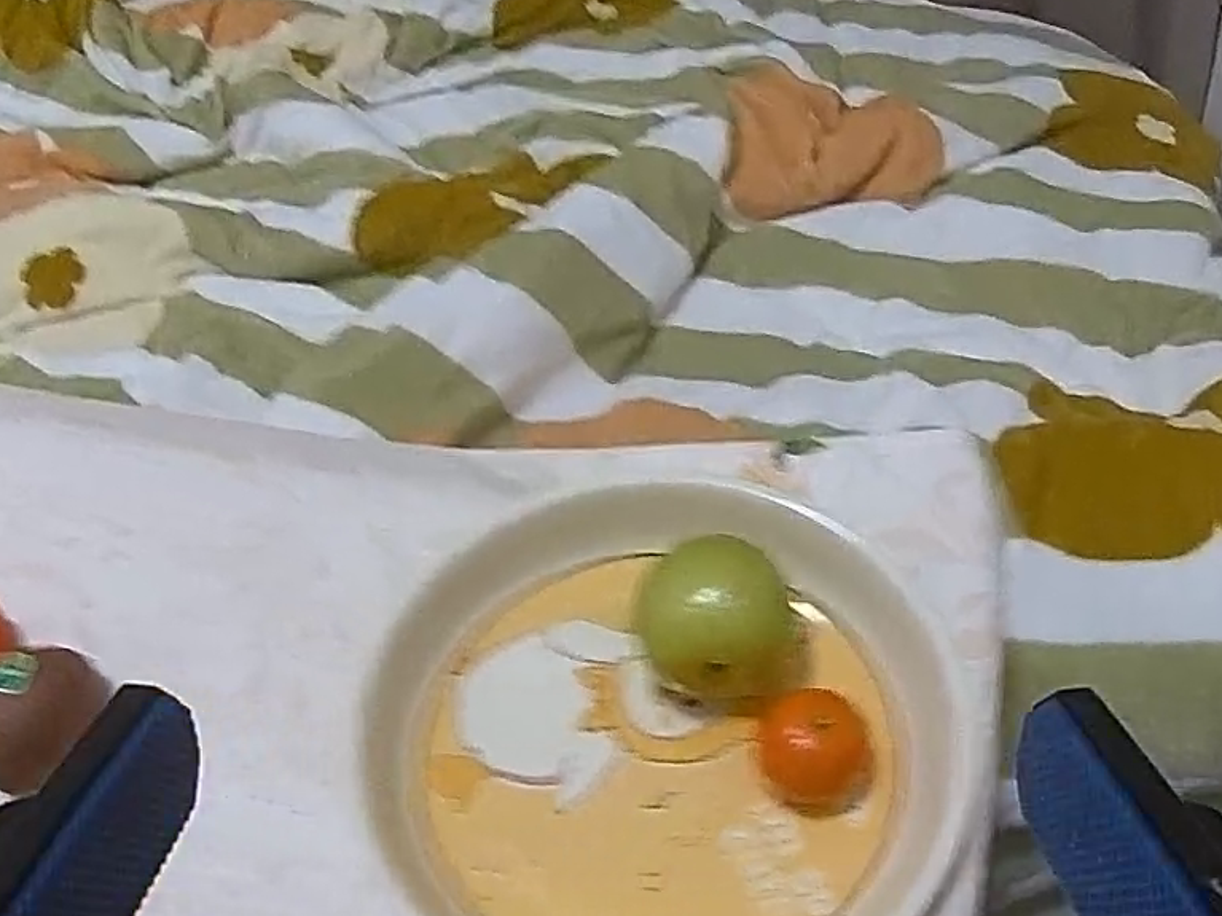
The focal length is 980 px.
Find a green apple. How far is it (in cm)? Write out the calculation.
Location: (717, 626)
Endpoints: (702, 536), (725, 698)
Size in the image = √((725 - 702)² + (698 - 536)²) = 164 px
Real size ≈ 5.3 cm
Depth = focal length · real size / size in the image = 980 · 5.3 / 164 = 31.7 cm
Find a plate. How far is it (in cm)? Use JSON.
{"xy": [920, 813], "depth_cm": 28.0}
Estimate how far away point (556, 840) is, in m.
0.30
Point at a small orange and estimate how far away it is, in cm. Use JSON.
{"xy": [814, 741], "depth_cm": 28.3}
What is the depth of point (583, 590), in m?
0.36
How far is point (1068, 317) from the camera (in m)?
0.71
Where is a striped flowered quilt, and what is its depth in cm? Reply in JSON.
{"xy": [459, 187], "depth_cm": 81.8}
